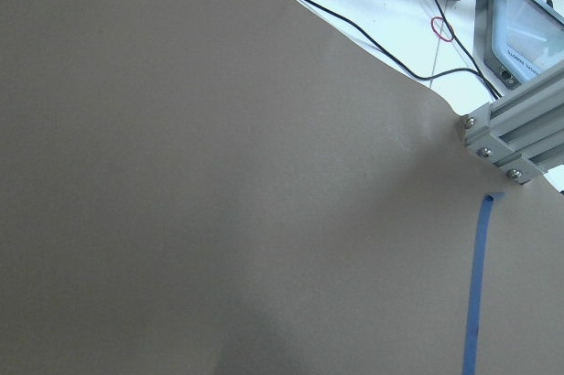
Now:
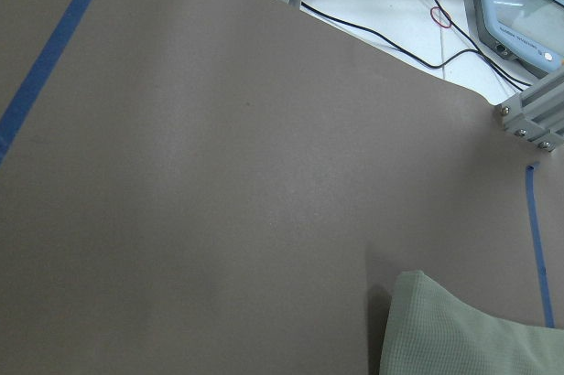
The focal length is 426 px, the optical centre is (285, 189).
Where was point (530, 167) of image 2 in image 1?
[489, 197]
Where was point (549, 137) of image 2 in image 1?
[520, 164]
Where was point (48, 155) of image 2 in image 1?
out of view
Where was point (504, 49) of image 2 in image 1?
[510, 77]
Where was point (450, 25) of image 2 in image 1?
[451, 39]
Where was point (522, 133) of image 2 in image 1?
[486, 152]
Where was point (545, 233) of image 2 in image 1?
[490, 282]
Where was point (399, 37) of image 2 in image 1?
[385, 38]
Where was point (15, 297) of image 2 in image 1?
out of view
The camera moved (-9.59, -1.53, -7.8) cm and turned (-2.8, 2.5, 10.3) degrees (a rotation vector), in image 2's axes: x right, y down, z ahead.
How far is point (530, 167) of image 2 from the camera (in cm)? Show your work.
In image 1: (489, 197)
Lens distortion: small
Corrected for the turn = (489, 197) rotated by (2.8, -2.5, -10.3) degrees = (463, 142)
Parallax in x = 463 − 530 = -67 px
Pixels from centre = 463 − 285 = 178 px
Depth = (focal length × move right − pixels from centre × move ahead) ÷ parallax = (426 × (-9.59) − 178 × (-7.8)) ÷ (-67) = (-4085.34 − (-1388.4)) ÷ (-67) = -2696.94 ÷ (-67) = 40.3 cm
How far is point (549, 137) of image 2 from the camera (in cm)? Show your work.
In image 1: (520, 164)
Lens distortion: small
Corrected for the turn = (520, 164) rotated by (2.8, -2.5, -10.3) degrees = (488, 105)
Parallax in x = 488 − 549 = -61 px
Pixels from centre = 488 − 285 = 203 px
Depth = (focal length × move right − pixels from centre × move ahead) ÷ parallax = (426 × (-9.59) − 203 × (-7.8)) ÷ (-61) = (-4085.34 − (-1583.4)) ÷ (-61) = -2501.94 ÷ (-61) = 41.0 cm
